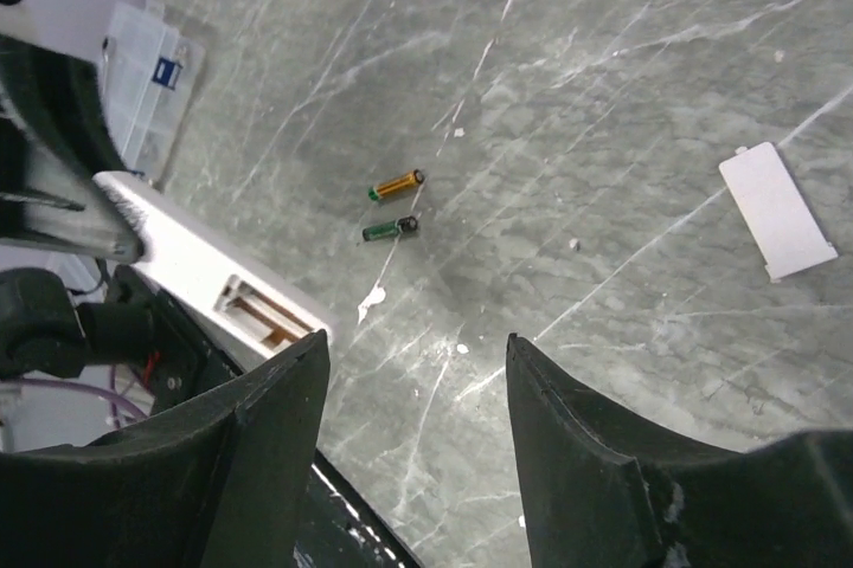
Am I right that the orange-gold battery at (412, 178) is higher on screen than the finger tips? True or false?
True.

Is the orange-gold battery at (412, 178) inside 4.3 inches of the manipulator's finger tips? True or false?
False

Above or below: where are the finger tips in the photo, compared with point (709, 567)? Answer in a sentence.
The finger tips appear above point (709, 567) in the photo.

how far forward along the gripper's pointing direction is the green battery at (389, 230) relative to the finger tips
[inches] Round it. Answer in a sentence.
The forward offset of the green battery at (389, 230) from the gripper's fingertips along the gripper's pointing direction is 7 inches.

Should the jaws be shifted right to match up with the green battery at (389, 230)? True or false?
False

